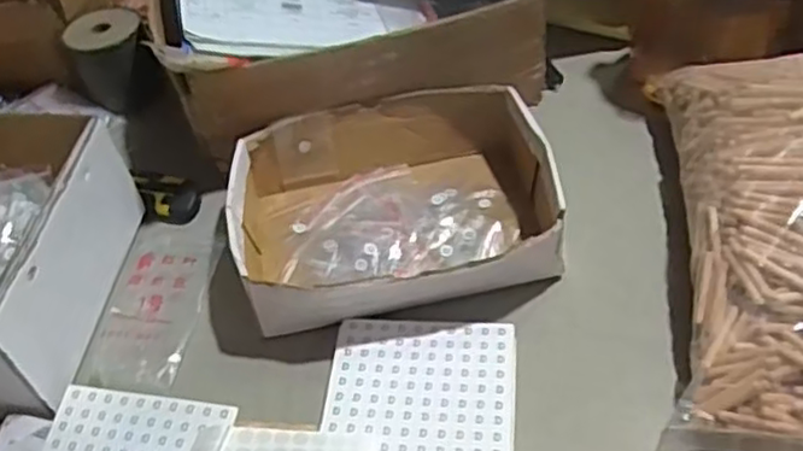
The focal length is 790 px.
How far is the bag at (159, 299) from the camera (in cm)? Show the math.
Edges: (185, 226), (123, 389)
Physical size ≈ 13.5 cm
Apparent size = √((185 − 123)² + (389 − 226)²) = 174 px
Depth = focal length × physical size / apparent size = 790 × 13.5 / 174 = 61.3 cm
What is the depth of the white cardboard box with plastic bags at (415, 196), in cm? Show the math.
Edges: (229, 238), (556, 167)
Physical size ≈ 26.2 cm
Apparent size = √((556 − 229)² + (238 − 167)²) = 335 px
Depth = focal length × physical size / apparent size = 790 × 26.2 / 335 = 61.8 cm
